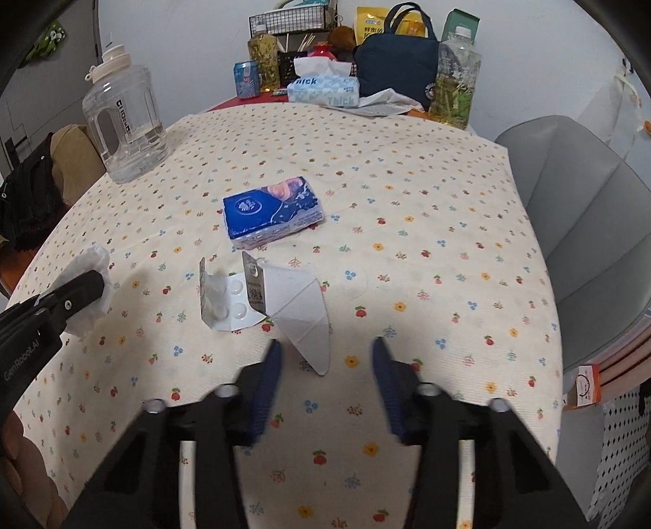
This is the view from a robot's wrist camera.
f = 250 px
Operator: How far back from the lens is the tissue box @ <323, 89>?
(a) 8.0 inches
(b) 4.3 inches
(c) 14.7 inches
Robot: c
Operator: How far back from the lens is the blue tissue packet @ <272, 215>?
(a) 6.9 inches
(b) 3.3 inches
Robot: a
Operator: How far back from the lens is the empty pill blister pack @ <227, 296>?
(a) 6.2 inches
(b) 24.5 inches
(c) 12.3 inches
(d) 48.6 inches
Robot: a
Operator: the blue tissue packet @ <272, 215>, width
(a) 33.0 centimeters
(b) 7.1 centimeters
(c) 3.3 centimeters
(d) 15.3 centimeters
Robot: b
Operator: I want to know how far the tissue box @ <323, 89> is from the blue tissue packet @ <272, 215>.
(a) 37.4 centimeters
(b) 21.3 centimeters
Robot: a
